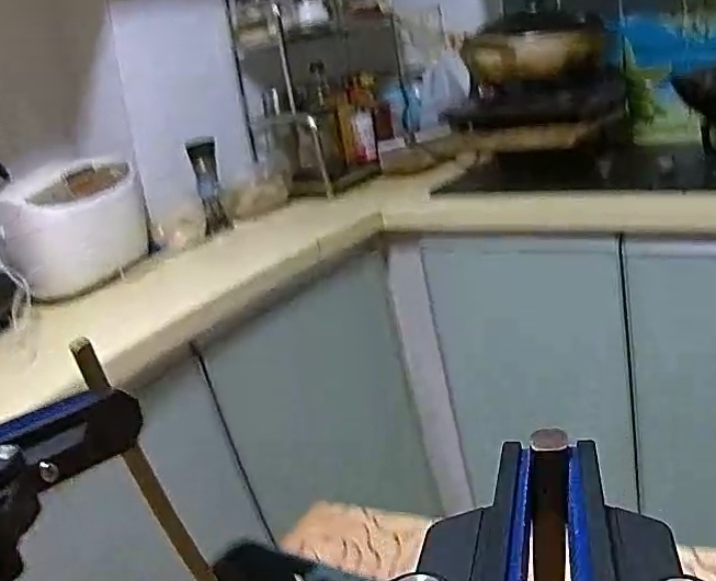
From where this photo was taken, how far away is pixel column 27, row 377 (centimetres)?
79.6 centimetres, roughly.
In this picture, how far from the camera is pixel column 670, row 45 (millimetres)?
About 1272 millimetres.
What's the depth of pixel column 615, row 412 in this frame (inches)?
42.2 inches or so.
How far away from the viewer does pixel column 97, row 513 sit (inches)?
I'd estimate 30.4 inches.
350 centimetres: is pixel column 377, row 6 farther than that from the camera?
No.
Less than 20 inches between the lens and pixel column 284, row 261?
No.
